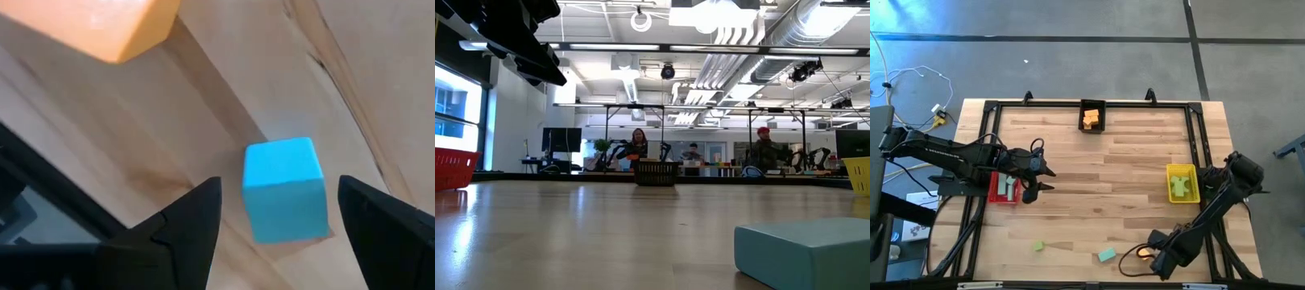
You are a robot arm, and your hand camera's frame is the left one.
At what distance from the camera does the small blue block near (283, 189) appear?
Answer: About 0.096 metres
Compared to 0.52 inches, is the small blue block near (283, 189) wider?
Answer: Yes
